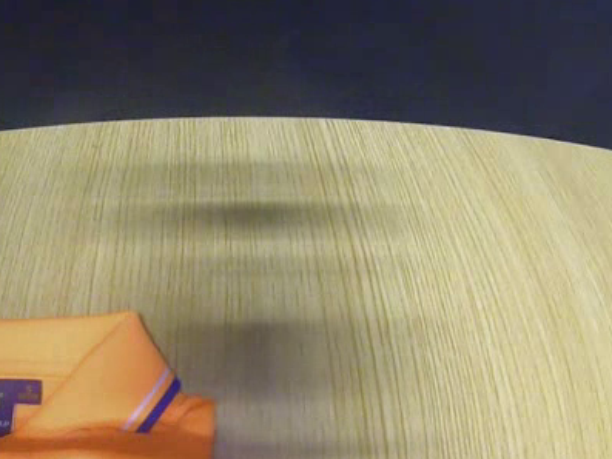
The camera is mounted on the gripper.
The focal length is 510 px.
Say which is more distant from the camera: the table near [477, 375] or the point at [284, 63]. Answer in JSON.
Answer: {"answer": "point at [284, 63]"}
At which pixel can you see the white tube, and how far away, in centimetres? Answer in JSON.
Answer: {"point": null, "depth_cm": null}
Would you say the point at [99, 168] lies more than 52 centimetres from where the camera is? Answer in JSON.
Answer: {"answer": false}
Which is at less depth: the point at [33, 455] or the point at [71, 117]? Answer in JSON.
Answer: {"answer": "point at [33, 455]"}
